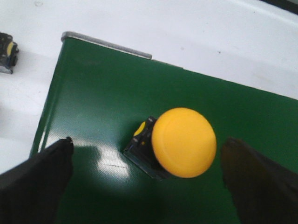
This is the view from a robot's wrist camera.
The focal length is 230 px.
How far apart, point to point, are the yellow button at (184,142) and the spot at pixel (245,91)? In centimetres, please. 14cm
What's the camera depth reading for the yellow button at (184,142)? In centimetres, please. 13cm
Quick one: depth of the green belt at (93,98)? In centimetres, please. 19cm
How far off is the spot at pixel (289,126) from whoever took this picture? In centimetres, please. 24cm
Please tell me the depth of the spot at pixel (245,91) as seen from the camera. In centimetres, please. 23cm
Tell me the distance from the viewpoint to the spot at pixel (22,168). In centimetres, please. 8cm
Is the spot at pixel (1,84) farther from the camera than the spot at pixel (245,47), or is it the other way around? The spot at pixel (245,47)
